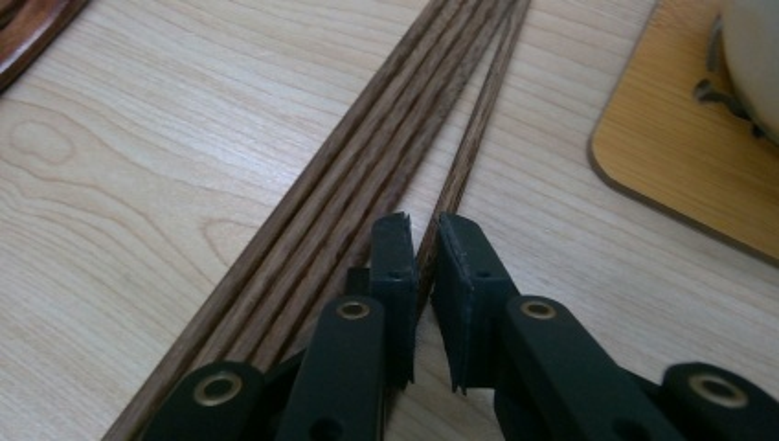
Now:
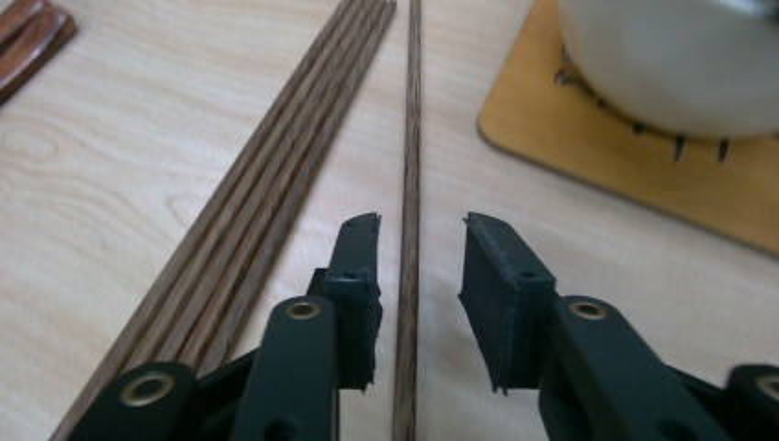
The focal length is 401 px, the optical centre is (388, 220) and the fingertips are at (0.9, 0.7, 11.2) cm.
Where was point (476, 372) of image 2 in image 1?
out of view
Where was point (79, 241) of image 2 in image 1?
[99, 270]
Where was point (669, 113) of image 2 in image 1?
out of view
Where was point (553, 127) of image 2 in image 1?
[691, 162]
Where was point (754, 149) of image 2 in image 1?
out of view
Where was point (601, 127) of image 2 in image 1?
[756, 166]
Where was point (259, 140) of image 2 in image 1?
[326, 160]
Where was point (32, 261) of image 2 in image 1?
[45, 291]
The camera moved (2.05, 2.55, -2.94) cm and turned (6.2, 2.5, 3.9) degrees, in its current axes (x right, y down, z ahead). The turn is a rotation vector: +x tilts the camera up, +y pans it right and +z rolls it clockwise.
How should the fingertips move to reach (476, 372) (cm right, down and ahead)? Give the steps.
In image 1: out of view, so can't triangulate
Depth by eye ≈ 12.1 cm
Right of the camera = (x - centre x) * depth / focal length = (476 - 388) * 12.1 / 401 = 2.7 cm
Down from the camera = (y - centre y) * depth / focal length = (372 - 220) * 12.1 / 401 = 4.6 cm
From the fingertips = (right, down, depth) - fingertips = (2.7, 4.6, 12.1) - (0.9, 0.7, 11.2) = (1.8, 3.9, 0.9) cm
Between the fingers? no
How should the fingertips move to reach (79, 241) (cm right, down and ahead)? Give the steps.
In image 1: (99, 270)
Lens distortion: small
With the camera's turn undone = (99, 270) rotated by (-6.2, -2.5, -3.9) degrees = (70, 339)
Shift in y = 339 - 241 = 98 px
Pixels from centre = 339 - 220 = 119 px
Depth = (focal length * move down - pixels from centre * move ahead) / shift = (401 * 2.55 - 119 * (-2.94)) / 98 = (1022.55 - (-349.86)) / 98 = 1372.41 / 98 = 14.0 cm
Right of the camera = (x - centre x) * depth / focal length = (79 - 388) * 14.0 / 401 = -10.8 cm
Down from the camera = (y - centre y) * depth / focal length = (241 - 220) * 14.0 / 401 = 0.7 cm
From the fingertips = (right, down, depth) - fingertips = (-10.8, 0.7, 14.0) - (0.9, 0.7, 11.2) = (-11.7, 0.0, 2.8) cm
Between the fingers? no
